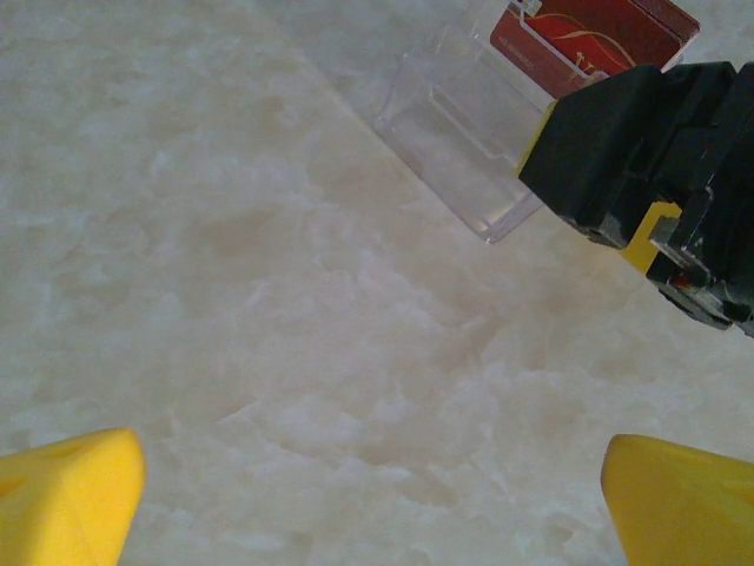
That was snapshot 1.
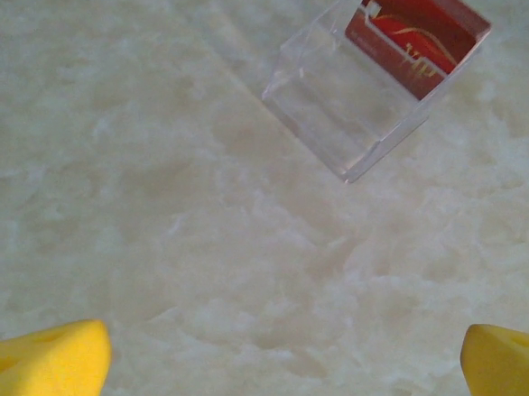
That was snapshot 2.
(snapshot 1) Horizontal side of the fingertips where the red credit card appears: right
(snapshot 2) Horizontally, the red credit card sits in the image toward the right.
